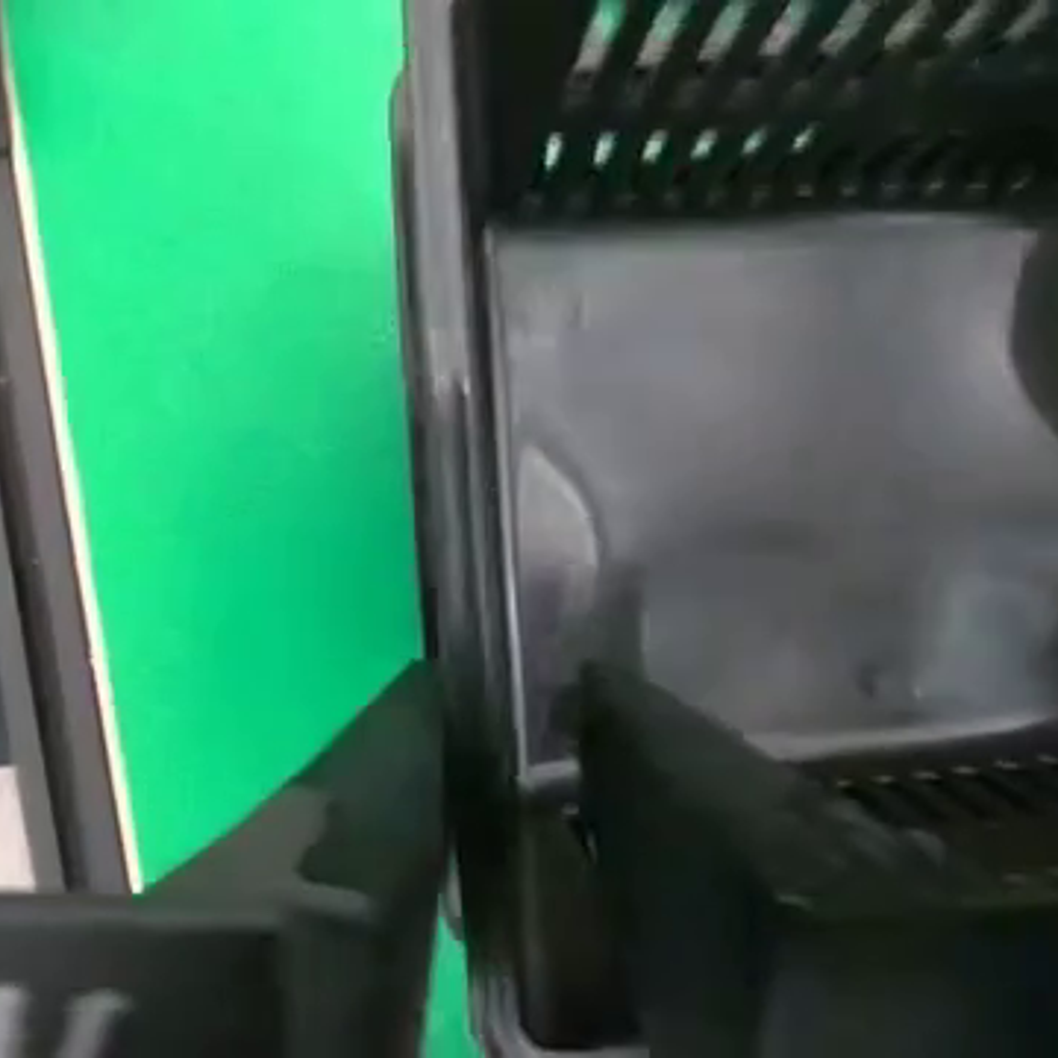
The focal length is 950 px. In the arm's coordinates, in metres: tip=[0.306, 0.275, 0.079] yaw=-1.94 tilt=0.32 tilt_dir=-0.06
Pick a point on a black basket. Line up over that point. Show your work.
Black basket: at (880, 283)
Going straight down, the gripper lands at: (509, 694)
Gap right in the picture ≈ 0.070 m
Gap up in the picture ≈ 0.061 m
Picture right, in the arm's axes = (cos(yaw), sin(yaw)) = (cos(-1.94), sin(-1.94)) = (-0.361, -0.933)
Picture up, in the arm's axes = (-sin(yaw), cos(yaw)) = (0.933, -0.361)
Move = gap right × picture right + gap up × picture up = 0.070 × (-0.361, -0.933) + 0.061 × (0.933, -0.361) = (0.032, -0.087) m
Goal = tip + move = (0.306, 0.275) + (0.032, -0.087) = (0.338, 0.188) m
Length of the move = √(0.032² + (-0.087)²) = 0.093 m
Already lined up (within 0.02 m)? 0.093 ≥ 0.02, so no
